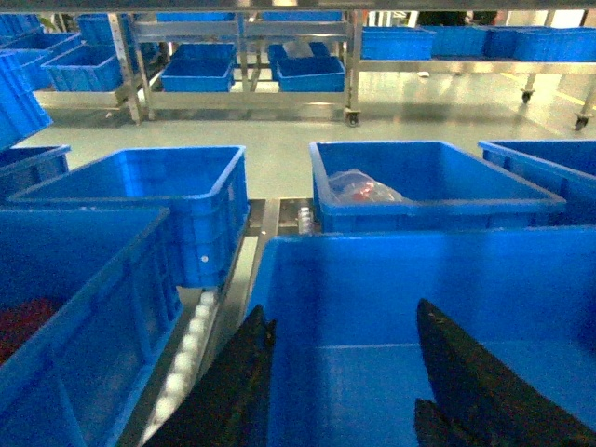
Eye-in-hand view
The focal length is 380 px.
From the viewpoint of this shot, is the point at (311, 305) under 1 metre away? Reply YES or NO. YES
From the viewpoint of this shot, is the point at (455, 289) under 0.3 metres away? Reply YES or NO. NO
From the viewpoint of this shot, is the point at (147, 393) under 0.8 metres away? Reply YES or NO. YES
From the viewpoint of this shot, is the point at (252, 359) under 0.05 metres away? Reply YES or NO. NO
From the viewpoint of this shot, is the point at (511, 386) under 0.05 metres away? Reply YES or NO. NO
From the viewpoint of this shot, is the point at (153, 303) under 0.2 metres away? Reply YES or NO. NO
